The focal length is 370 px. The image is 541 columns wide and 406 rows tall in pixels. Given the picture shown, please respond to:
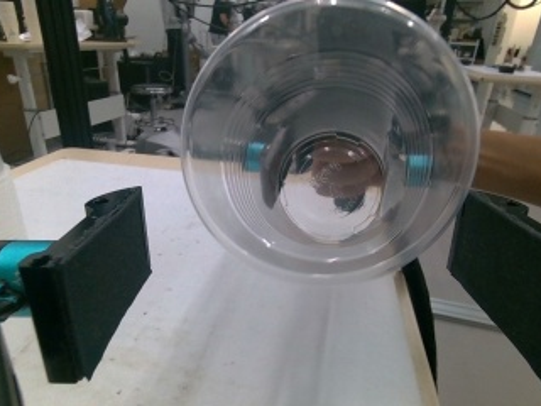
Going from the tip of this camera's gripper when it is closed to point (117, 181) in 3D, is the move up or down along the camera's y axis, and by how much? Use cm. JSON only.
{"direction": "up", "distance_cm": 3.9}

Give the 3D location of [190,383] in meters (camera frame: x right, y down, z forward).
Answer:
(-0.051, 0.114, 0.230)

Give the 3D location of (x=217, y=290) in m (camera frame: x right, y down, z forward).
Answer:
(-0.047, 0.076, 0.320)

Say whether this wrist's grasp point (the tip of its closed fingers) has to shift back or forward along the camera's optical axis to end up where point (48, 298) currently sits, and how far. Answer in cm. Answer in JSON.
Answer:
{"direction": "back", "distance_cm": 4.8}

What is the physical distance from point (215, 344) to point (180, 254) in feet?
0.432

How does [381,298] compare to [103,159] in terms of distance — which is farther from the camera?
[103,159]

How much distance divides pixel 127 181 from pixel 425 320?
44.5cm

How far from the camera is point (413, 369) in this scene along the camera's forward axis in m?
0.251

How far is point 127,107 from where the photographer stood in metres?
3.494

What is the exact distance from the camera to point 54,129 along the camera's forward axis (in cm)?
208.7

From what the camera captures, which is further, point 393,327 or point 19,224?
point 19,224

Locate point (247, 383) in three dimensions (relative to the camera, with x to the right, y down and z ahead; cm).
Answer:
(-1.5, 11.5, 23.3)

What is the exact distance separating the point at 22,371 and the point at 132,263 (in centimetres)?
20.3

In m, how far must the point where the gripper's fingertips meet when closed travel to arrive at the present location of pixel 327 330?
0.196

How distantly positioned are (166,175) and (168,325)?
1.175 feet

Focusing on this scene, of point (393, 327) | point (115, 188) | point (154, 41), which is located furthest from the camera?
point (154, 41)

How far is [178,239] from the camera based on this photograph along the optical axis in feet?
1.315

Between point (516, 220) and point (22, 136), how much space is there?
115.86 inches

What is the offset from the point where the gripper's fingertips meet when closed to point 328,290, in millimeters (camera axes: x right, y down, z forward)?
(44, 72, 218)

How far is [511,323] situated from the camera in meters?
0.081

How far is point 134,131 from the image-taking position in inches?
125.26

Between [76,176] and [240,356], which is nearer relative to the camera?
[240,356]

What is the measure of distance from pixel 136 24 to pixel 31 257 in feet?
13.824

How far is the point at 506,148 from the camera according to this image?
0.303 m

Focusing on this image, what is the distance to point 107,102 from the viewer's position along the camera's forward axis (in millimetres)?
2699

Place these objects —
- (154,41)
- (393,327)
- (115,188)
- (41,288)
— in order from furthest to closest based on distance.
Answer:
(154,41)
(115,188)
(393,327)
(41,288)

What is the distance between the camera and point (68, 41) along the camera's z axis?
121.1 cm
